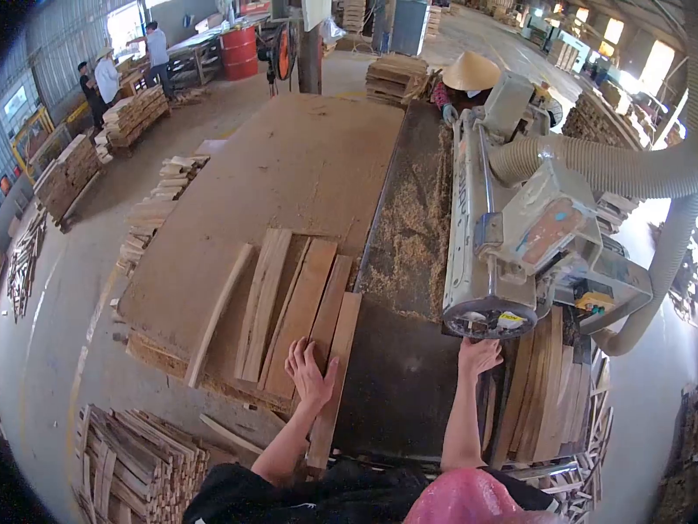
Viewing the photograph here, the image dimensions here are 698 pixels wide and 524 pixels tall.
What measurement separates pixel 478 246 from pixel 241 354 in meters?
0.660

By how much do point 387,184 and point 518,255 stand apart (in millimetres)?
574

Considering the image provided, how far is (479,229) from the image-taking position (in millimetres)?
593

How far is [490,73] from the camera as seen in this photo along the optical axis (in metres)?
1.083

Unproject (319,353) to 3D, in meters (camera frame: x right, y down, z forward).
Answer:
(-0.075, 0.228, 0.644)

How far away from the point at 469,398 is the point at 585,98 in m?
2.346

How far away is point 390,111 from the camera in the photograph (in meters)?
1.286

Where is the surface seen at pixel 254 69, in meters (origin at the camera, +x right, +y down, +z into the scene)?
(-1.435, -2.727, 2.946)

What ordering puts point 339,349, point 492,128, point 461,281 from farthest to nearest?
point 492,128 → point 339,349 → point 461,281

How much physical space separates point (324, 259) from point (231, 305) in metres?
0.309

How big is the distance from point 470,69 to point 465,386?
5.058 ft

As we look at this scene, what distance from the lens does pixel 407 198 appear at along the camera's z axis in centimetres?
91.7

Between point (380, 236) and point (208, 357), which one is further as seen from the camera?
point (380, 236)

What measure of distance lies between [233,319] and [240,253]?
0.218 metres

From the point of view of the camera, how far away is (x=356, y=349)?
67.2cm

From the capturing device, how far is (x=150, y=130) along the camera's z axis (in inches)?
83.54

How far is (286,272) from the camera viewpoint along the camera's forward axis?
0.771 meters

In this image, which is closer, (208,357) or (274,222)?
(208,357)

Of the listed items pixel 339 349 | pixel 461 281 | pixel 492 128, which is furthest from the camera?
pixel 492 128

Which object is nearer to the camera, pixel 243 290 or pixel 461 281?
pixel 461 281

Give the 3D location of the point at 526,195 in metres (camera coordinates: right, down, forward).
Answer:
(0.365, -0.136, 0.454)

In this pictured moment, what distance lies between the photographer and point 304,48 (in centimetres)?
129.6

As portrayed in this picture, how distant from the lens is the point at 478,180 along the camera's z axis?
709 millimetres
